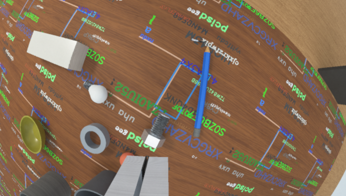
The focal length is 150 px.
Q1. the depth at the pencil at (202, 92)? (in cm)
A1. 22.4 centimeters

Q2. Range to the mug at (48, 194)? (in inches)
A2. 6.8 inches

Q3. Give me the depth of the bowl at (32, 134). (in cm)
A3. 22.5 centimeters

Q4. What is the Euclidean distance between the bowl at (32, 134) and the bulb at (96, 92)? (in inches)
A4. 9.1 inches

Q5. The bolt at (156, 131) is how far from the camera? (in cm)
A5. 21.3 centimeters

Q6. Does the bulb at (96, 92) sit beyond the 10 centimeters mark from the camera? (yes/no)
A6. yes

